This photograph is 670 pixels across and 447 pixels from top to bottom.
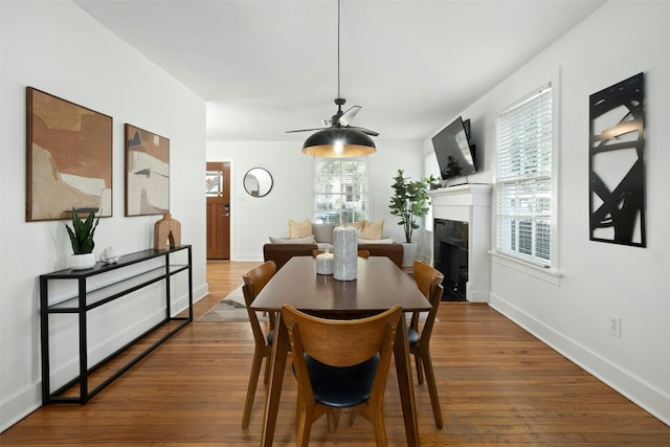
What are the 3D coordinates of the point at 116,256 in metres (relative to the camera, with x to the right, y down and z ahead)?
(-1.47, 0.23, 2.35)

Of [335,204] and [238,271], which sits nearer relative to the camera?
[238,271]

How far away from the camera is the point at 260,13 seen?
2365 mm

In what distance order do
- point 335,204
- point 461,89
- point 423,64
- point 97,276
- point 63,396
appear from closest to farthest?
point 63,396 → point 97,276 → point 423,64 → point 461,89 → point 335,204

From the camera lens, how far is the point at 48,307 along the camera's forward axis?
6.55ft

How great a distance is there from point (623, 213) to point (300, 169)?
218 inches

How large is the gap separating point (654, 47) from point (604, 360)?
188 cm

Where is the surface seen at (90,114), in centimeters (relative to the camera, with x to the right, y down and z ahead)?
(-165, -74, 236)

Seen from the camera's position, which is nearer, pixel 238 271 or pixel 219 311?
pixel 219 311

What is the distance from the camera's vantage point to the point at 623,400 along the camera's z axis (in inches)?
79.5

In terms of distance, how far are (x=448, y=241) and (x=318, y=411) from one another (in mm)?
3966

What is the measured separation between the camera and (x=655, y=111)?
190 centimetres

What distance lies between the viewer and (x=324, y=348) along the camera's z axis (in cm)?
123

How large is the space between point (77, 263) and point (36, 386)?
0.70m

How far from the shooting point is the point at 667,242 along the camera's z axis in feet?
6.00

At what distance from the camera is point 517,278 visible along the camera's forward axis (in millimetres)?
3375

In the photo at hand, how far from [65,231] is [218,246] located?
16.7 feet

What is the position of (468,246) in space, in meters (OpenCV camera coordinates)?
(1.58, 0.27, 4.13)

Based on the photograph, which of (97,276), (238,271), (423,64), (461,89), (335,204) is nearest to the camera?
(97,276)

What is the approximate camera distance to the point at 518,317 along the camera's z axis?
3316mm

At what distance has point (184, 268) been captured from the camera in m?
3.28

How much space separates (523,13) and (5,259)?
3.41 metres

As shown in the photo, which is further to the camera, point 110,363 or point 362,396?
point 110,363
